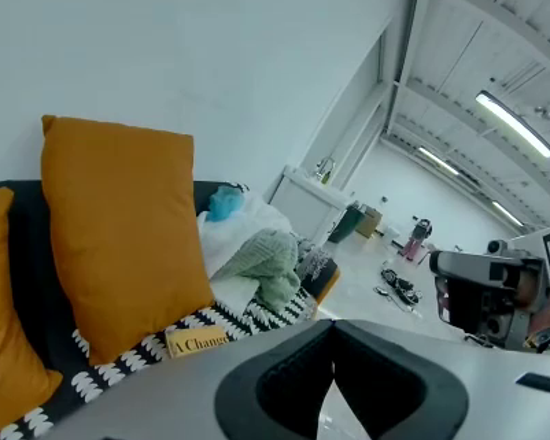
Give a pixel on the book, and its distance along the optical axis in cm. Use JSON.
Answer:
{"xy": [198, 341], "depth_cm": 46.5}

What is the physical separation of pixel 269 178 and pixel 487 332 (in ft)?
3.773

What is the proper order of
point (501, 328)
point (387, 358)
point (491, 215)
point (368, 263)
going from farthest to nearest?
point (491, 215) > point (368, 263) > point (501, 328) > point (387, 358)

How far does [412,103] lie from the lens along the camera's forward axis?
2.605 metres

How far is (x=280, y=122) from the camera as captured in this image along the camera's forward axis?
957 millimetres

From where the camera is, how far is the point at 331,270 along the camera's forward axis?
0.863m

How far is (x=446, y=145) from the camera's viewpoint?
9.892 ft

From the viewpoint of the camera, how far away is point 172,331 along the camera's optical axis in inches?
18.32

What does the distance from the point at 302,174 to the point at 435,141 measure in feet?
11.830

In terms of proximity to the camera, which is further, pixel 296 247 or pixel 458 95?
pixel 458 95

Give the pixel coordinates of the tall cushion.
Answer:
(122, 226)

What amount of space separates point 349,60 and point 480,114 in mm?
2338

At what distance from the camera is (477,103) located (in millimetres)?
1600

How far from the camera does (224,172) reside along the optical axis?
2.744 feet

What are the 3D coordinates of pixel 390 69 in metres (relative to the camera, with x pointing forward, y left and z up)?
(1.949, -1.308, 1.897)

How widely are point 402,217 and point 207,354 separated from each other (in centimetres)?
477.2

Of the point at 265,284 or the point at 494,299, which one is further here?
the point at 265,284

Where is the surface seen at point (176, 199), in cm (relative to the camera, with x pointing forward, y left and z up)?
(49.3, 23.5, 4.8)

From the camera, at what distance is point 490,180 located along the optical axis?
270.4 centimetres
